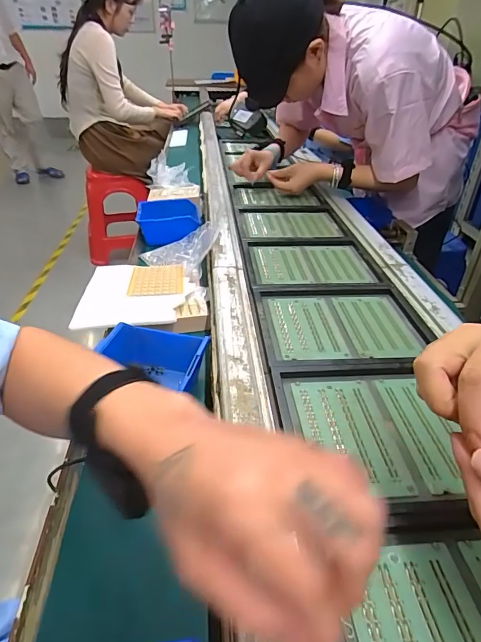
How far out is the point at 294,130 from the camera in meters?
1.089

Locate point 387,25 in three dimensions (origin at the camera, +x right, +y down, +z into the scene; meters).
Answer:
(0.290, -0.581, 0.798)

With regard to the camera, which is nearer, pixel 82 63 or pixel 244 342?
pixel 244 342

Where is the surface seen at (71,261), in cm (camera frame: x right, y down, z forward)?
(-97.3, -34.2, 233.8)

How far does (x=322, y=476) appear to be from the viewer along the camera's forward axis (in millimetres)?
192

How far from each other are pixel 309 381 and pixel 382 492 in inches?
5.48

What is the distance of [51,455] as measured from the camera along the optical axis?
126.0cm

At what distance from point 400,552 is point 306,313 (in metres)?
0.331

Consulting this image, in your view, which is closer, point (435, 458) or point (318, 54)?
point (435, 458)

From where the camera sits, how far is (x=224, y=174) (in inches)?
42.92

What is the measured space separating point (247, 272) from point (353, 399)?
29.2 cm

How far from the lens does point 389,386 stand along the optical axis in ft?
1.493

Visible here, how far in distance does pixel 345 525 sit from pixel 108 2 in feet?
6.982

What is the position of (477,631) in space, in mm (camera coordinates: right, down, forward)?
(155, 203, 264)

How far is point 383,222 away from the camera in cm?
106.9

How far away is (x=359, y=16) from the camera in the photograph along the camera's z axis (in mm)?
813

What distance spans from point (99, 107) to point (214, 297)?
163.5cm

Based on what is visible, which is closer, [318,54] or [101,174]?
[318,54]

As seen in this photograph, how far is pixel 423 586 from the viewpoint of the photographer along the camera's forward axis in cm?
28.3

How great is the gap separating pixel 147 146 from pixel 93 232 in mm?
526

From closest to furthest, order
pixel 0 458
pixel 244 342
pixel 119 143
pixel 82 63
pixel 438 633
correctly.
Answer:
pixel 438 633 < pixel 244 342 < pixel 0 458 < pixel 82 63 < pixel 119 143

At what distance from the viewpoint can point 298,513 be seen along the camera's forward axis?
175 millimetres

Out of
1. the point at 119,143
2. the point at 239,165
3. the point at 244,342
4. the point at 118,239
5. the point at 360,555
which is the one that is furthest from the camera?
the point at 118,239
